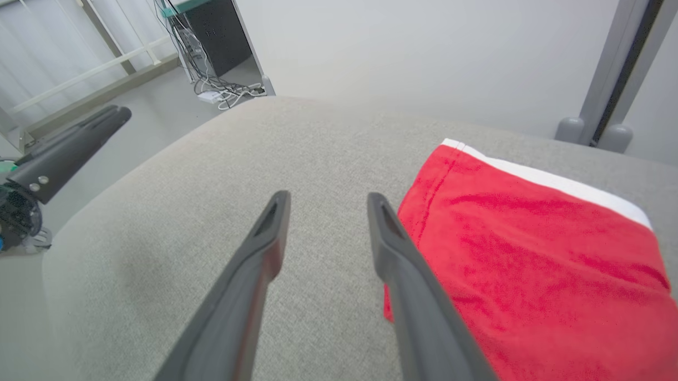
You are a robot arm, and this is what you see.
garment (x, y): <532, 254>
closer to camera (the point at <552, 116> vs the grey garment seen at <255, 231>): Not in frame
